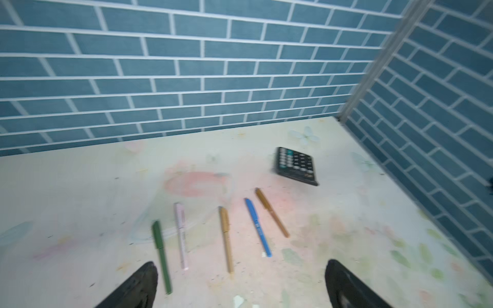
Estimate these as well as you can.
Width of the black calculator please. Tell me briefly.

roughly 12.4 centimetres

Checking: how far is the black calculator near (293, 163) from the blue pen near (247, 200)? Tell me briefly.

Roughly 19.4 centimetres.

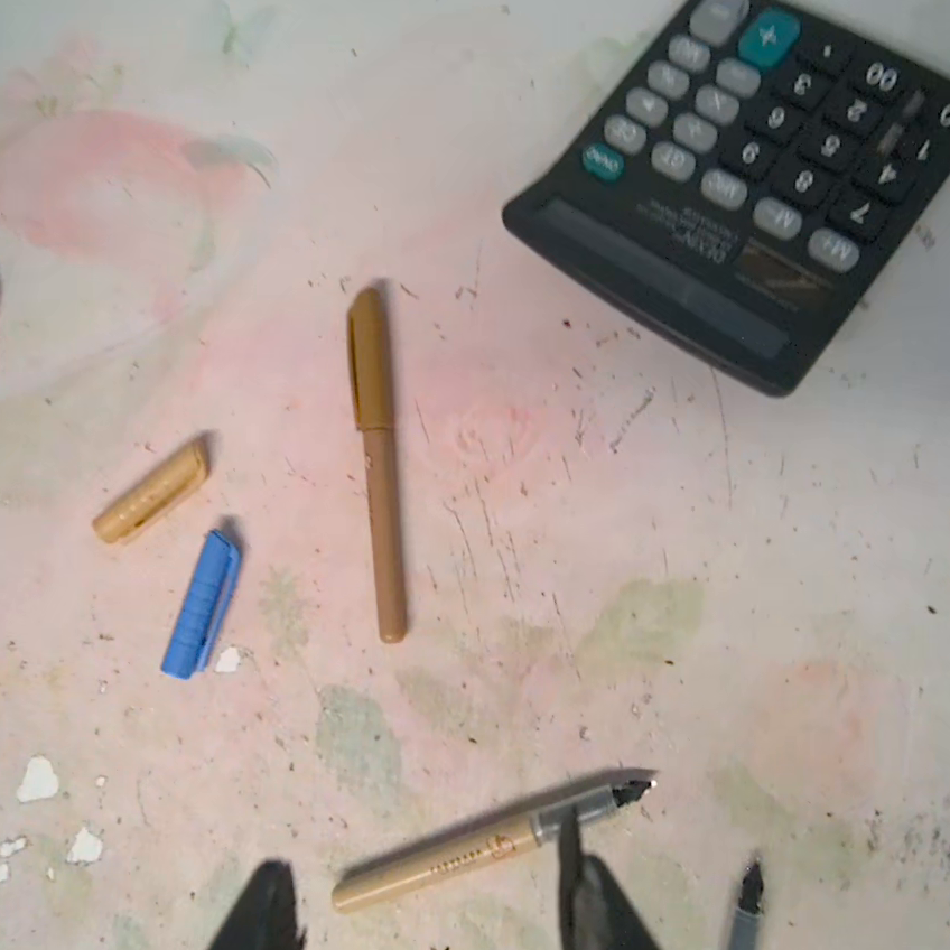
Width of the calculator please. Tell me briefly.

roughly 11.7 centimetres

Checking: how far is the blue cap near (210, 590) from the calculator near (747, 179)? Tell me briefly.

Roughly 25.9 centimetres.

